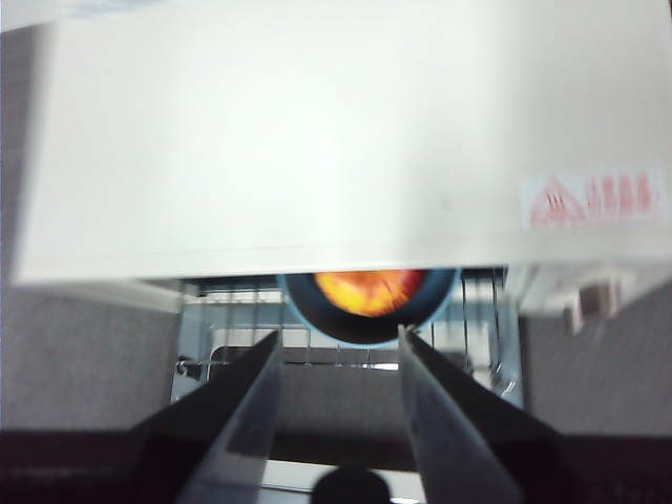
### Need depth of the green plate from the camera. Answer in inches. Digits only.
no green plate visible

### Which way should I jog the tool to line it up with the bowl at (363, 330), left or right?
right

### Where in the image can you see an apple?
(368, 290)

